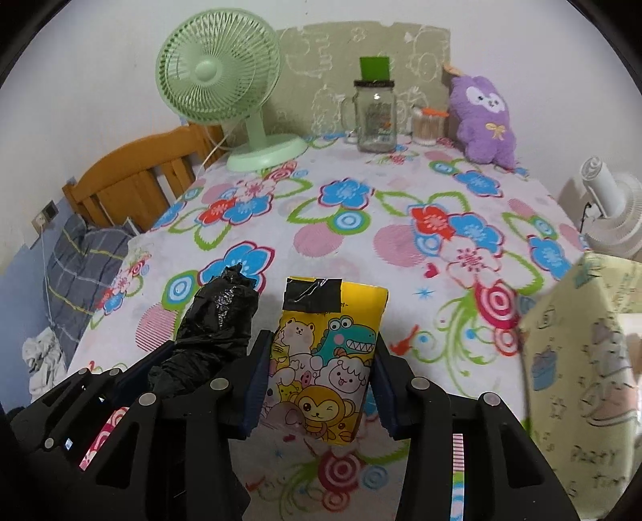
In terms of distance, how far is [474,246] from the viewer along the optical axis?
227 millimetres

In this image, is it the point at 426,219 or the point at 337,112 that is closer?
the point at 426,219

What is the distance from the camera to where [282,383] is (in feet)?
0.338

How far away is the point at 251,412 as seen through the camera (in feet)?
0.240

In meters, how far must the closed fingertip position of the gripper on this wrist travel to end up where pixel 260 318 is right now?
0.092

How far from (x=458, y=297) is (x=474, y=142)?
35.1 centimetres

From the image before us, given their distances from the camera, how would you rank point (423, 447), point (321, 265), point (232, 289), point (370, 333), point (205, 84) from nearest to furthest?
1. point (423, 447)
2. point (370, 333)
3. point (232, 289)
4. point (321, 265)
5. point (205, 84)

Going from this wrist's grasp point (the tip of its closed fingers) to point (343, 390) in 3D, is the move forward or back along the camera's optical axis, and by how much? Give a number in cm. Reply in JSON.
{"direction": "back", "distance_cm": 3.6}

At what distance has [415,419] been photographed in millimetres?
64

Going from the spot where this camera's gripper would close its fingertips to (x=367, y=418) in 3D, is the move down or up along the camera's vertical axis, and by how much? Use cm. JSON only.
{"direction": "down", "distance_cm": 5.8}

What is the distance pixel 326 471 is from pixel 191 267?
249 mm

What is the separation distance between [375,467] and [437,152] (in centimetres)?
49.8

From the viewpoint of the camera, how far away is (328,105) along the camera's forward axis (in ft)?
1.535

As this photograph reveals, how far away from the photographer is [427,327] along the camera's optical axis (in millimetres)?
178

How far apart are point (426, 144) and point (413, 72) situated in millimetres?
176

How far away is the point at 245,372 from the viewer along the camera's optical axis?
0.277 feet

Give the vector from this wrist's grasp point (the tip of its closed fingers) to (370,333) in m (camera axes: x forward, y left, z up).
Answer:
(-0.028, -0.021, 0.012)

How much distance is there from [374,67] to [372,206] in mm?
262

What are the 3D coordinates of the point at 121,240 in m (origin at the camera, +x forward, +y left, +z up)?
(0.672, 0.706, 0.122)

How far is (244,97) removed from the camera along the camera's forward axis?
29.9 cm

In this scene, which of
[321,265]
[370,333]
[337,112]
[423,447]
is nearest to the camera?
[423,447]

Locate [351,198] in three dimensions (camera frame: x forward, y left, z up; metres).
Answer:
(0.310, -0.042, 0.100)

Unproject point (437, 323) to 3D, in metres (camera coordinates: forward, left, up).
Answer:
(0.179, -0.095, -0.039)

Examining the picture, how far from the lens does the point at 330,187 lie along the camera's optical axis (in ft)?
1.101

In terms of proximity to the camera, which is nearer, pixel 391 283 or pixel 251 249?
pixel 391 283

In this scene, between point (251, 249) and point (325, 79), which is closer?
point (251, 249)

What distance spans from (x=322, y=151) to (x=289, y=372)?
44.3cm
